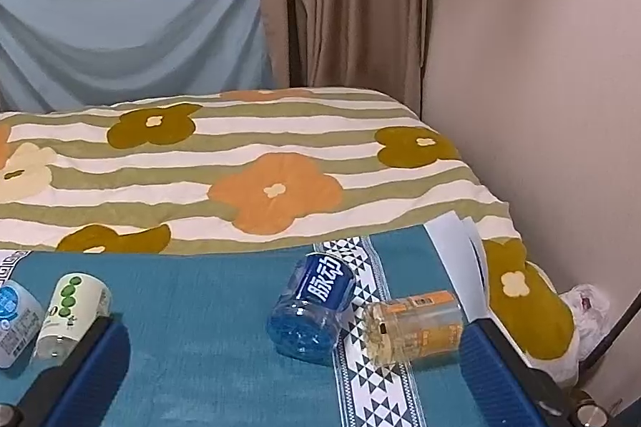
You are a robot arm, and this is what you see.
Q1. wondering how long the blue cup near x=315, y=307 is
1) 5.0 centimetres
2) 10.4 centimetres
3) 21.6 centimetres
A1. 2

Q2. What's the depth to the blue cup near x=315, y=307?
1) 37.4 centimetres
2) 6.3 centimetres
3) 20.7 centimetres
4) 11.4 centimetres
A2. 1

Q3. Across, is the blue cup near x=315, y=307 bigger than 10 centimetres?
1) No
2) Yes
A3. 1

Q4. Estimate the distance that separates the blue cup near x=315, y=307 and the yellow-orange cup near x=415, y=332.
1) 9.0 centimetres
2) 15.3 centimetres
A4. 1

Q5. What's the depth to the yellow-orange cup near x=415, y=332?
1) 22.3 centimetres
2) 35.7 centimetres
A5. 2

